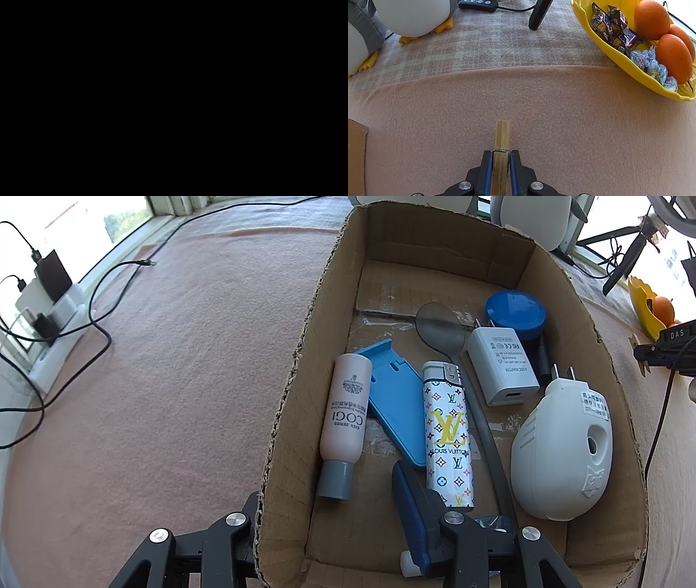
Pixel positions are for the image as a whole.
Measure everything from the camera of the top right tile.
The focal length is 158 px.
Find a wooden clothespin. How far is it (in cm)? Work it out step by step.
Location: (503, 134)
Opposite edges: (498, 195), (503, 120)
Size in pixels = √((503 - 498)² + (195 - 120)²) = 75 px
Actual size ≈ 5.9 cm
Distance from the camera = focal length · actual size / size in pixels = 158 · 5.9 / 75 = 12.4 cm
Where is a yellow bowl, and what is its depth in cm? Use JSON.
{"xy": [602, 44], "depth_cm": 11.6}
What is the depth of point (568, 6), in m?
0.20
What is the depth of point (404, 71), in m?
0.19
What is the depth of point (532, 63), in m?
0.17
